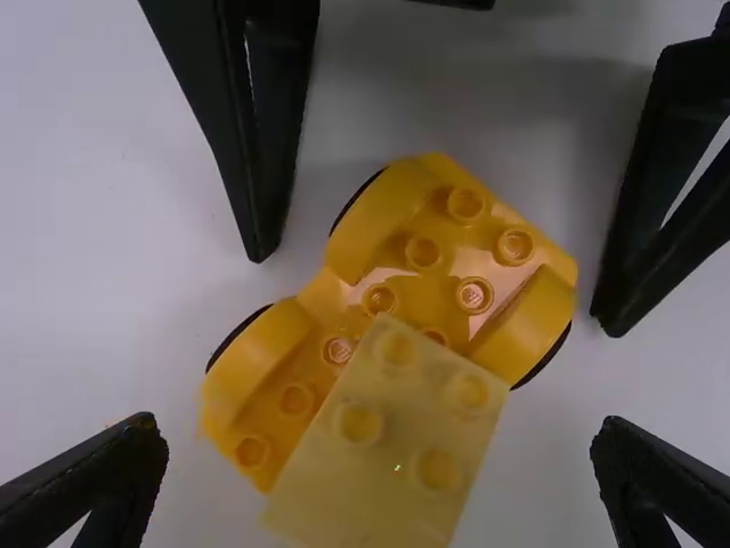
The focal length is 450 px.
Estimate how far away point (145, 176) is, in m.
0.140
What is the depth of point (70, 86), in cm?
14.4
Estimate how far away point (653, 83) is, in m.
0.125
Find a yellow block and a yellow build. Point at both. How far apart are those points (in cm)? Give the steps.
Yellow block: pixel (381, 470), depth ≈ 8.8 cm
Yellow build: pixel (427, 250), depth ≈ 11.1 cm
Offset in the image plane ≈ 4.7 cm
Depth offset = 11.1 − 8.8 = 2.3 cm
Distance = √(offset in the image plane² + depth offset²) = √(4.7² + 2.3²) = 5.2 cm
